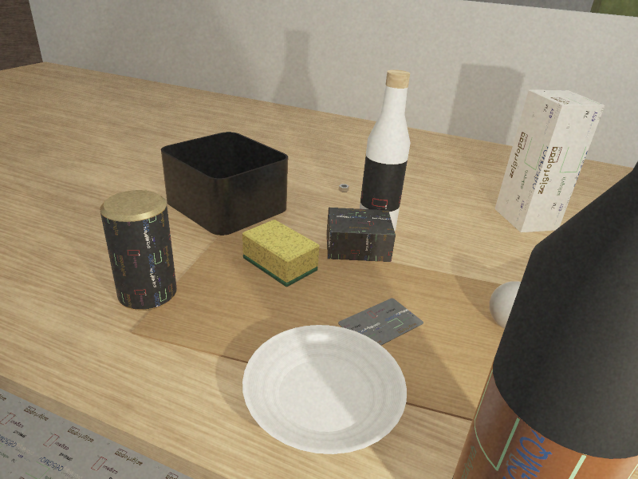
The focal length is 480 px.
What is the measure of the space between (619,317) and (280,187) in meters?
0.57

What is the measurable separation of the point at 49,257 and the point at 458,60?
2.967 feet

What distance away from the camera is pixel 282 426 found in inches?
15.86

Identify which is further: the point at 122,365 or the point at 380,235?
the point at 380,235

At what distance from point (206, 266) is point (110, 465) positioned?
35.79 inches

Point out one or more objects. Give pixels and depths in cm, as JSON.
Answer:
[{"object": "bottle", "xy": [387, 150], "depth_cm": 64.7}, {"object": "card", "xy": [383, 322], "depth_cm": 54.3}, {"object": "plate", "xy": [324, 389], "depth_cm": 45.1}, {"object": "bin", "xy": [227, 195], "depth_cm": 65.5}]

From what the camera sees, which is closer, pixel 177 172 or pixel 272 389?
pixel 272 389

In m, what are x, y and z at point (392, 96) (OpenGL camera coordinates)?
(0.097, 0.187, -0.625)

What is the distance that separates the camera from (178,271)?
607 mm

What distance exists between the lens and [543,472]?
25.4cm

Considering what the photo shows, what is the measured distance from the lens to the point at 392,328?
53.5 centimetres

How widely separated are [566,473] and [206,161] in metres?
0.68

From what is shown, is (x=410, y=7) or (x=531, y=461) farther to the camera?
(x=410, y=7)

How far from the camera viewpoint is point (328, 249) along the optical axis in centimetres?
63.9

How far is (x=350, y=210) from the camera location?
67.9cm

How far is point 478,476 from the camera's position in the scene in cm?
29.7

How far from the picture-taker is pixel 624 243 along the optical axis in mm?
203

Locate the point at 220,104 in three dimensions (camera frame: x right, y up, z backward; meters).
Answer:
(-0.257, 0.351, -1.242)
